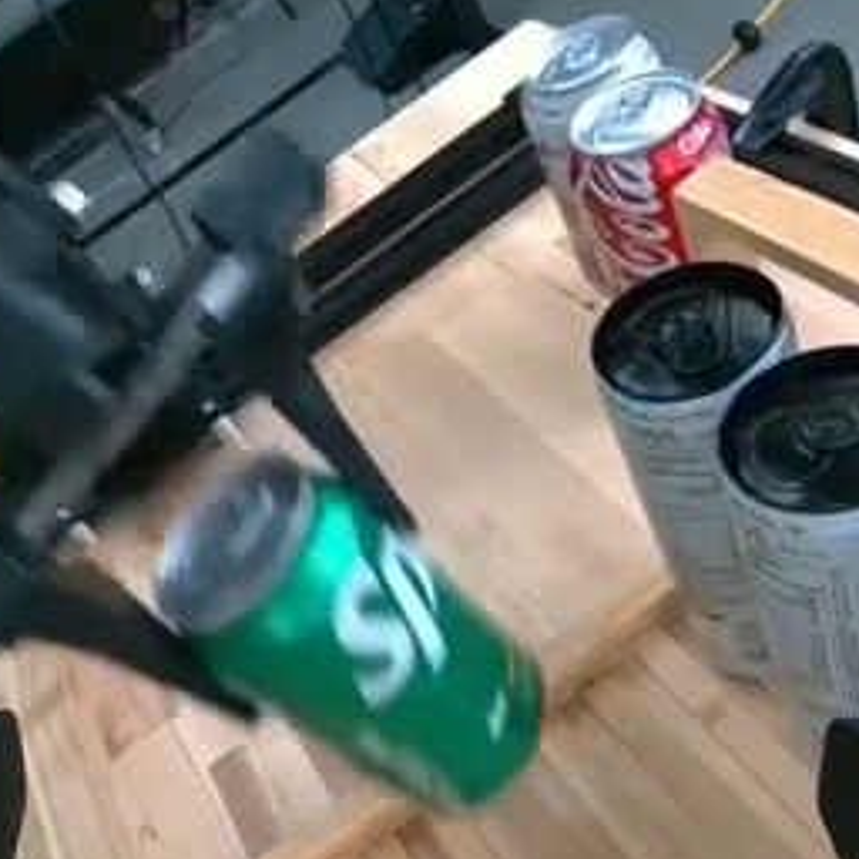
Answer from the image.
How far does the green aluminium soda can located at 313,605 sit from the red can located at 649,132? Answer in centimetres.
27.8 centimetres

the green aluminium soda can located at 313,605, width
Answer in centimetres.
5.8 centimetres

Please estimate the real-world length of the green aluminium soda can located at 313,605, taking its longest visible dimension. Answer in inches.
4.8 inches

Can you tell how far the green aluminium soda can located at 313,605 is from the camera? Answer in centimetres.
27.9 centimetres

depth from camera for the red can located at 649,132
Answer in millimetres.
439 millimetres

